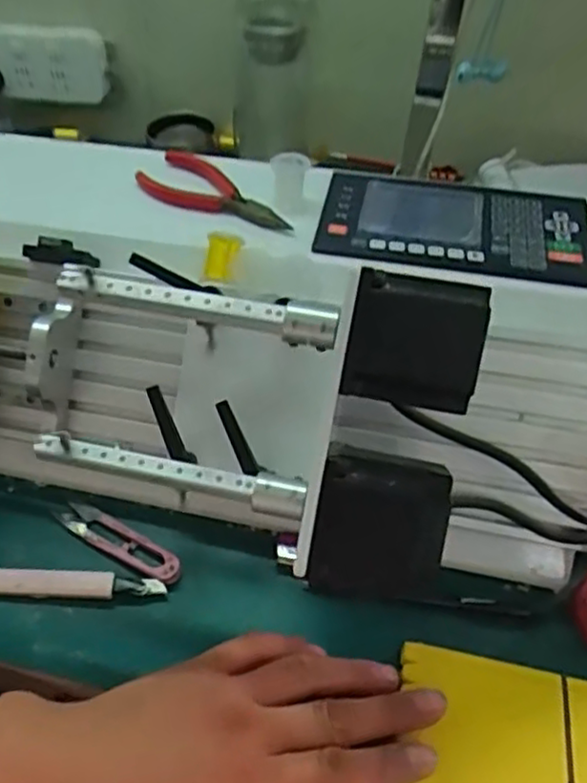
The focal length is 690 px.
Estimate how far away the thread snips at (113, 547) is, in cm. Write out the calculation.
Opposite edges: (64, 512), (178, 581)
Physical size across the line of sight ≈ 8.6 cm
Size in the image = sqrt((178 - 64)^2 + (581 - 512)^2) = 133 px
Distance = focal length * physical size / size in the image = 690 * 8.6 / 133 = 44.6 cm
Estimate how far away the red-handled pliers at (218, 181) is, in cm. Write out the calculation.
Opposite edges: (138, 186), (288, 222)
Physical size across the line of sight ≈ 10.6 cm
Size in the image = sqrt((288 - 138)^2 + (222 - 186)^2) = 154 px
Distance = focal length * physical size / size in the image = 690 * 10.6 / 154 = 47.5 cm
